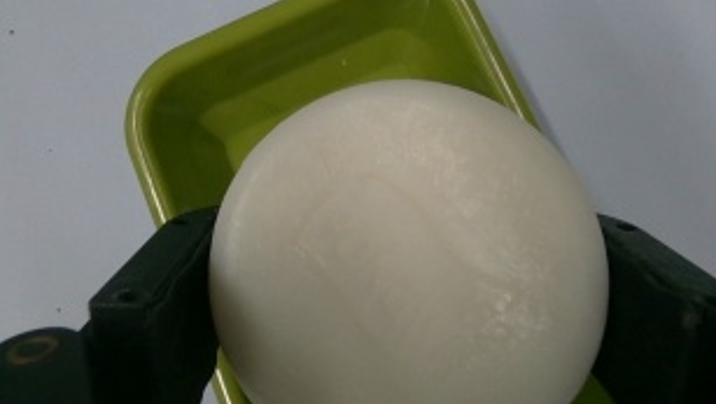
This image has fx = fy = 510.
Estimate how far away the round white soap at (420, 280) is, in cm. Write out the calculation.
True size ~ 5.9 cm
Edge pixels: (211, 280), (605, 280)
Size in pixels = 605 - 211 = 394 px
Depth = focal length * true size / size in pixels = 510 * 5.9 / 394 = 7.6 cm
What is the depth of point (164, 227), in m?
0.087
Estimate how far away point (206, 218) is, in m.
0.089
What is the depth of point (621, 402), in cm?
7.8
